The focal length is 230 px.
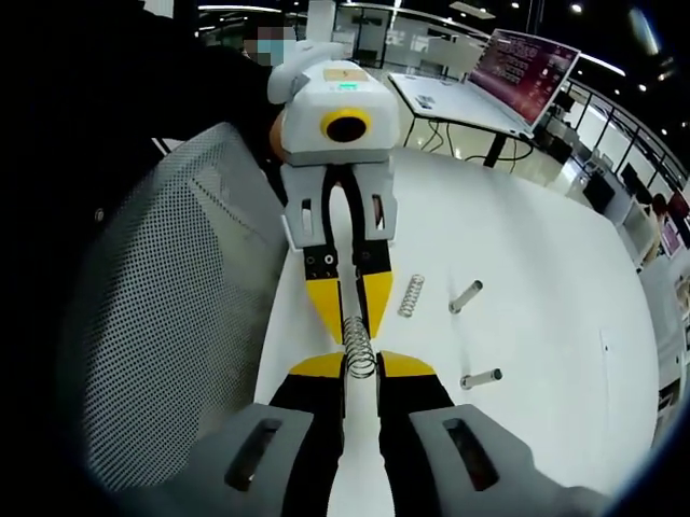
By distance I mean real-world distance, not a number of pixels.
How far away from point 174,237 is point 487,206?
485 millimetres

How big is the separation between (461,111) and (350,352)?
42.0 centimetres

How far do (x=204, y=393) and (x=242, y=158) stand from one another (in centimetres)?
25.1

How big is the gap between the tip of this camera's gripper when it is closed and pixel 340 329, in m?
0.03

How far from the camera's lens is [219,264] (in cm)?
21.5

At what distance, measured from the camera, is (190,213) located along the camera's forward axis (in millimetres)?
173

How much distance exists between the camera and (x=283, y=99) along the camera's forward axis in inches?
4.53

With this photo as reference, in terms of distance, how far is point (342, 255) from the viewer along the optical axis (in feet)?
0.95

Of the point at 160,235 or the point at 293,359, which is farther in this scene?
the point at 293,359

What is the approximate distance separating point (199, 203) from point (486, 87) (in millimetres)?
662

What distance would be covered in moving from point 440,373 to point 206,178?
31.4cm

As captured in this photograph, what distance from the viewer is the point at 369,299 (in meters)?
0.15

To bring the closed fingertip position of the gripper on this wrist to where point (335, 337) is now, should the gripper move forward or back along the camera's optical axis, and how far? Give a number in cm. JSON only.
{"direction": "forward", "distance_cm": 2.1}

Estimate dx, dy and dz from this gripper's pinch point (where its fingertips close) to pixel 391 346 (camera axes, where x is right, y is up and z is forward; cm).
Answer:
(3.5, -3.4, 9.6)

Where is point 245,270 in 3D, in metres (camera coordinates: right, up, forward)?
(-0.135, -0.021, 0.260)

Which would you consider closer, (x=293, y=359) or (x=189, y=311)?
(x=189, y=311)

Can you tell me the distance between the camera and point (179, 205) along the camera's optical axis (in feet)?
0.52

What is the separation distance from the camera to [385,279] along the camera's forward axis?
0.15 meters

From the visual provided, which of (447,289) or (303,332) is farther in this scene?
(447,289)

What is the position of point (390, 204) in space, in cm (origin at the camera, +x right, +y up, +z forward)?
(2.6, 3.5, 15.8)

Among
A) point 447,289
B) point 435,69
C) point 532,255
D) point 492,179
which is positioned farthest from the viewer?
point 435,69

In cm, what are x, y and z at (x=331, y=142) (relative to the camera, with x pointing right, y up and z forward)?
(-1.4, 6.7, 12.5)

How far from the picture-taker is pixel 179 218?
6.34 inches

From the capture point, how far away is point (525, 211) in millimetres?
396

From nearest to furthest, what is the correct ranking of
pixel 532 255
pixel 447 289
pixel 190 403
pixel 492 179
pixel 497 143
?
pixel 190 403
pixel 447 289
pixel 532 255
pixel 492 179
pixel 497 143

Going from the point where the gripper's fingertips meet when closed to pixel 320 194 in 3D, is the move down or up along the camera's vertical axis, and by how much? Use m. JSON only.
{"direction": "up", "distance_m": 0.102}

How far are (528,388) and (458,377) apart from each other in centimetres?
11.3
